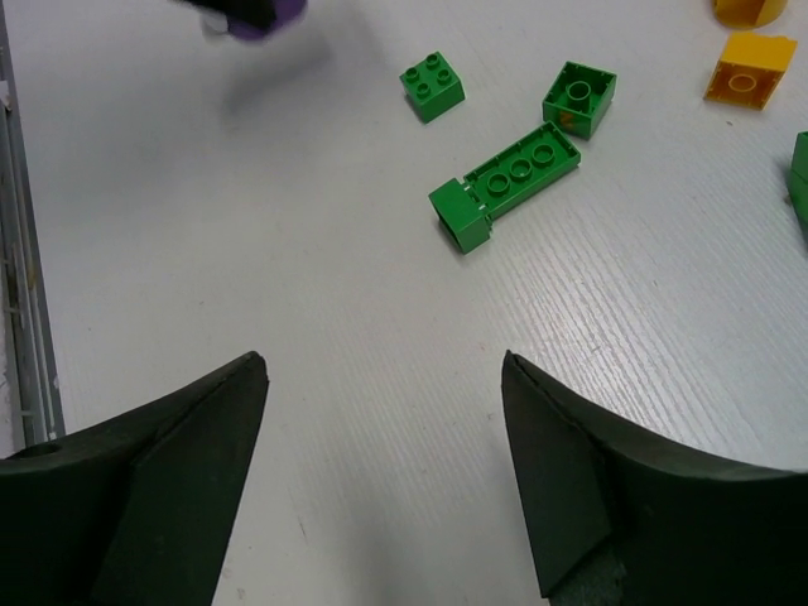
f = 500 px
To end up at the green brick at 578,97, should the small orange-yellow studded plastic brick at 753,63 be nudged left or right? Left.
As pictured, is the long green lego at 539,158 to the right or the left of the gripper fingers? Right.
The small orange-yellow studded plastic brick at 753,63 stays where it is. Does the long green lego at 539,158 need to move up or down in the image to get there? Up.
